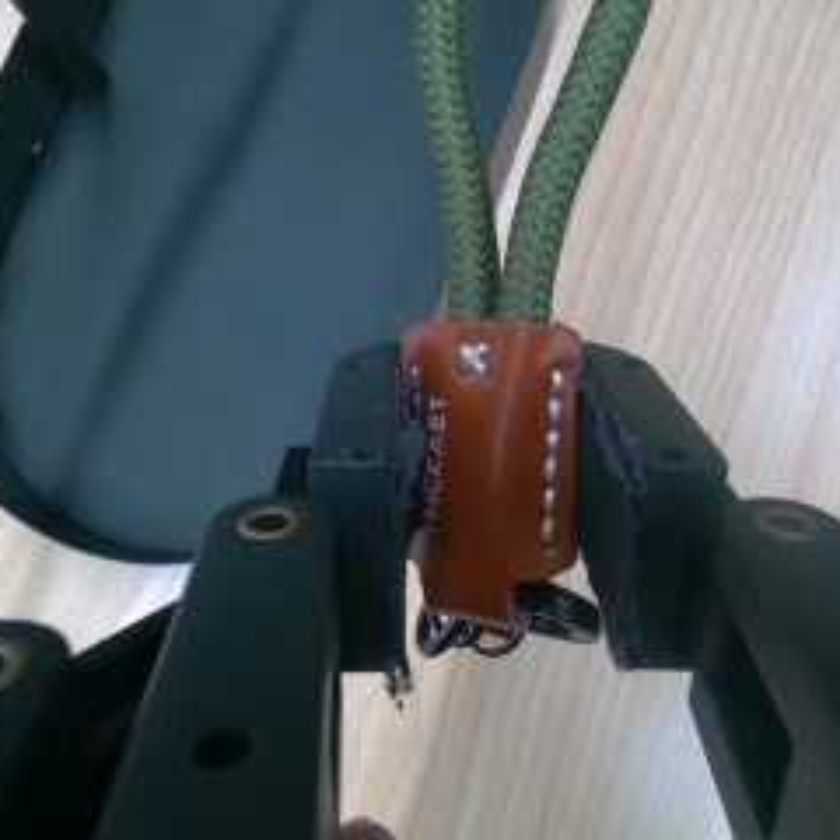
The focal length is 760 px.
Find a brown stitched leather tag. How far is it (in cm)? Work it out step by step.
Location: (484, 369)
Edge pixels: (491, 323), (491, 624)
Size in pixels = 624 - 323 = 301 px
Physical size ≈ 3.8 cm
Distance = focal length · physical size / size in pixels = 760 · 3.8 / 301 = 9.6 cm
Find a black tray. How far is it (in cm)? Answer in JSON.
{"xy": [187, 236], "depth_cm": 26.3}
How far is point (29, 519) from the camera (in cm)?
23.0
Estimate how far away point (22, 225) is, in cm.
26.3
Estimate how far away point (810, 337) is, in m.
0.264
